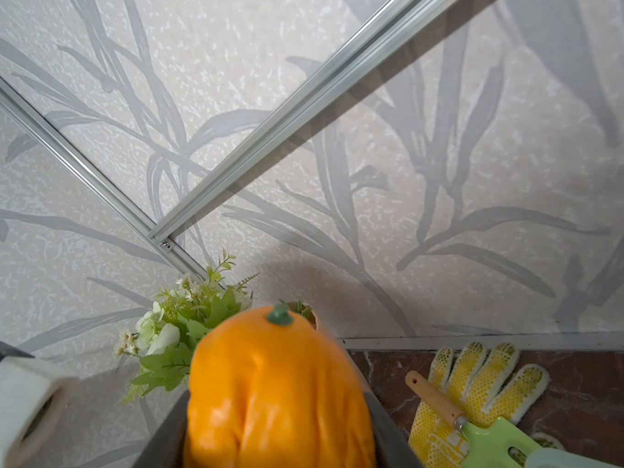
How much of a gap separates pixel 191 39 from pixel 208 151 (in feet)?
0.477

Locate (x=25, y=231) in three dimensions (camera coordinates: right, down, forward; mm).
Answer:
(-540, -5, 521)

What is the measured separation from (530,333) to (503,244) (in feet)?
0.478

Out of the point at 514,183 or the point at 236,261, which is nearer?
the point at 514,183

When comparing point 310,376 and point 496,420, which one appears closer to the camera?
point 310,376

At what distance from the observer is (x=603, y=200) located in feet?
1.015

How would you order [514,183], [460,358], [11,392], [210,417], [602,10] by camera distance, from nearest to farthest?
[210,417]
[11,392]
[602,10]
[514,183]
[460,358]

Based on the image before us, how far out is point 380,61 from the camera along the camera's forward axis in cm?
25.3

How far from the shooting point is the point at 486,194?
34.6 centimetres

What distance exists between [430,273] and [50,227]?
683 millimetres

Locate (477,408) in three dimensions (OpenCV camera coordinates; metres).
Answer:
(0.192, 0.192, 0.396)

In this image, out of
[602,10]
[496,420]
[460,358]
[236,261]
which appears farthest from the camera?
[236,261]

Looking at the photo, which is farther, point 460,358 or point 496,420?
point 460,358

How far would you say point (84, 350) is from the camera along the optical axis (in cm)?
54.8

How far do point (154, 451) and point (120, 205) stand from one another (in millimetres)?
689

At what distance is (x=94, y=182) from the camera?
60.0cm

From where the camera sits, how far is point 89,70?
0.430 m

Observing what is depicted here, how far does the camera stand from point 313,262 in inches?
21.09

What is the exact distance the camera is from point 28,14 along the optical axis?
40.3 cm

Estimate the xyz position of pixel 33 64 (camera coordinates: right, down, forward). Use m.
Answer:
(-0.477, -0.270, 0.469)

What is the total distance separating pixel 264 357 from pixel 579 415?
40.8 cm

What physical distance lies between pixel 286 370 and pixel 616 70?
31.6cm

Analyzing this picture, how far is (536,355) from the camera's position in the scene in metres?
0.404
